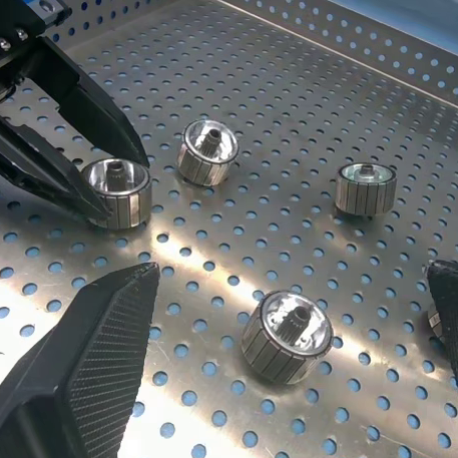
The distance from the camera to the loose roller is 17.2 cm.
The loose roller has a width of 3.4 cm.
